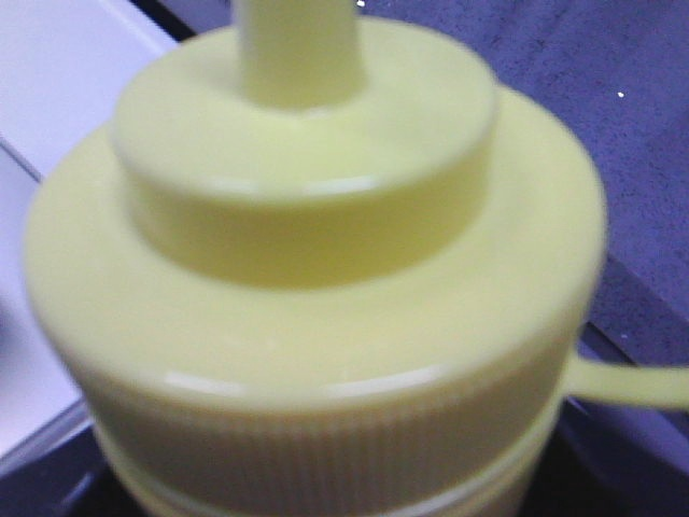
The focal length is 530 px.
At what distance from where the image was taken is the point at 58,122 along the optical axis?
303 millimetres

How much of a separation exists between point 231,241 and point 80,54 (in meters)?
0.350

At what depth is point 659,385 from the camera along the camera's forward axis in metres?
0.072

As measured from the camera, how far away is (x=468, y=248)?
60mm

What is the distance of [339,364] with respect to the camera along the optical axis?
0.168 feet

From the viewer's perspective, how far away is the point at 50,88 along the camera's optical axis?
315mm

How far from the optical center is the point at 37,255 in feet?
0.193

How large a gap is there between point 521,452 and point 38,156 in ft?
0.967

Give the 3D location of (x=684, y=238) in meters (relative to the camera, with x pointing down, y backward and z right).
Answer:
(-0.004, -0.299, 0.192)

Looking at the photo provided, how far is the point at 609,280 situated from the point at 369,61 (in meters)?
0.251

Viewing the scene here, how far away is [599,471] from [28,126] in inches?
12.63

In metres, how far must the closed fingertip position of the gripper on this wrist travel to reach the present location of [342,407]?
0.069

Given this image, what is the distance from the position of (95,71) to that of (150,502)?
0.336 metres

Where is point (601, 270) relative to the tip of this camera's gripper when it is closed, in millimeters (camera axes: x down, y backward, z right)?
(-19, -158, 131)

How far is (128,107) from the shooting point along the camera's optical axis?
6.3 centimetres

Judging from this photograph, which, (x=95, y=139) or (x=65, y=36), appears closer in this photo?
(x=95, y=139)

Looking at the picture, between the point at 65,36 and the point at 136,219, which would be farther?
the point at 65,36

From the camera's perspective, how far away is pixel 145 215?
0.059m

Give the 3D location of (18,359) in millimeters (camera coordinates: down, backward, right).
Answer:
(40, -189, -114)

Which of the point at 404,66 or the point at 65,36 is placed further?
the point at 65,36

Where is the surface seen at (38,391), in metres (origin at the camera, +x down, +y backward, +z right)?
(0.050, -0.185, -0.105)

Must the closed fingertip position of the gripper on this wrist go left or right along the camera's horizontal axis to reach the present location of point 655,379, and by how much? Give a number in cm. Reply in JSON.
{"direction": "right", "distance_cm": 4.0}

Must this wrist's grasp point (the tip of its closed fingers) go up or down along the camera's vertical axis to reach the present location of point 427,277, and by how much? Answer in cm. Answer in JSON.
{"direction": "up", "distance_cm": 2.9}

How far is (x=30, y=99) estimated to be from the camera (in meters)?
0.306

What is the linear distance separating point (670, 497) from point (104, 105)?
0.339 metres
